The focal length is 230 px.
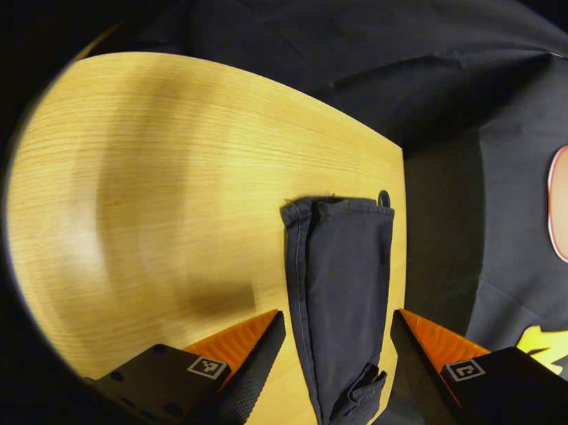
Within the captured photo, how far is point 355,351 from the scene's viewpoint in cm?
24.2

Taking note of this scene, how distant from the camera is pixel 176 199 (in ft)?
0.42

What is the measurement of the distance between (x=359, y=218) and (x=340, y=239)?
46mm

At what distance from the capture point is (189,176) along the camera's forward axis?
135mm

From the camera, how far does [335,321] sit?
217mm

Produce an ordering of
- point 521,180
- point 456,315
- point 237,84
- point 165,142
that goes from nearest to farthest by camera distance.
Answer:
point 165,142, point 237,84, point 521,180, point 456,315

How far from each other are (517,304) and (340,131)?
51.2 centimetres

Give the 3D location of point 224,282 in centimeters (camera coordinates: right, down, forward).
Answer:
(-4.5, 5.5, 14.8)

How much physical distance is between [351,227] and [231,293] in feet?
0.51

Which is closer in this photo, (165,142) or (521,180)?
(165,142)

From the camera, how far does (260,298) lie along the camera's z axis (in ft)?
0.55

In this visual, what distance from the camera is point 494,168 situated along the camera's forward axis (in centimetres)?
26.2

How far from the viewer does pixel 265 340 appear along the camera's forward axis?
0.331ft

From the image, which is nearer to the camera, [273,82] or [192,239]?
[192,239]

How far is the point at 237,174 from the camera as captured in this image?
16.1cm

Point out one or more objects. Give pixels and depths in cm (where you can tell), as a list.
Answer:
- wooden table (146, 181)
- jeans (336, 298): 22.1 cm

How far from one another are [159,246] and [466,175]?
0.47m

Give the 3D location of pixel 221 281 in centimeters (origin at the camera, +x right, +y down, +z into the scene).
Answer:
(-4.6, 5.3, 14.6)
